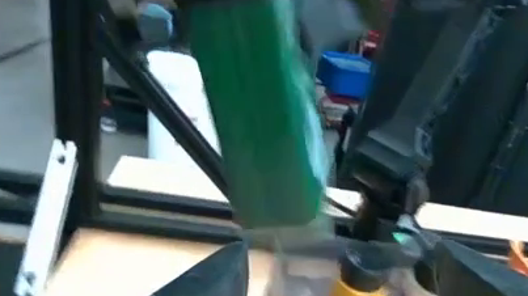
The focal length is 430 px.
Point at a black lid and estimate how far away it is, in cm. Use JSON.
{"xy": [363, 274], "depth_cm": 35.4}
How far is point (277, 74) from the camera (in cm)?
11.3
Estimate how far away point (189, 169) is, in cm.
64.7
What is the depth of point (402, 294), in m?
0.398
